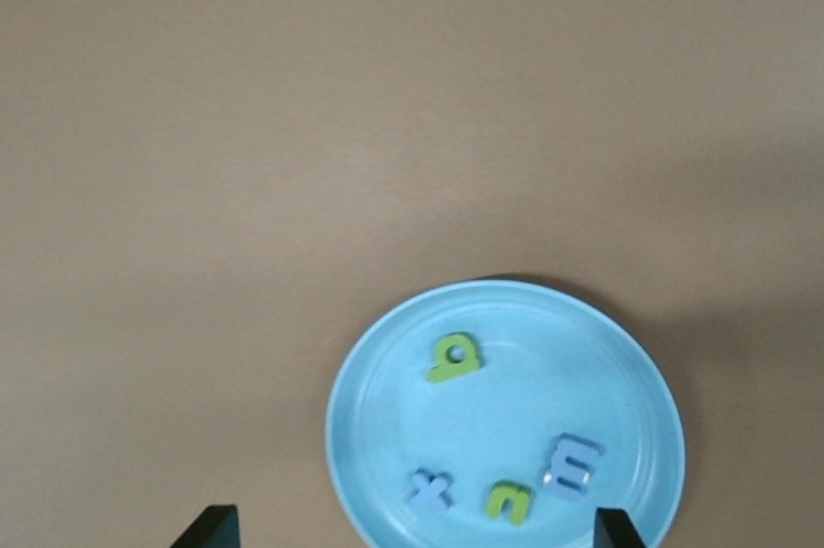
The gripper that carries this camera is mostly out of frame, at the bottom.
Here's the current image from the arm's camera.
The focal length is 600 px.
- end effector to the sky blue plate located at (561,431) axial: 18.0 centimetres
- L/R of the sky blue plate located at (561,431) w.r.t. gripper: Right
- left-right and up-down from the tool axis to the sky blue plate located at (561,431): Right by 7.2 centimetres / down by 2.1 centimetres
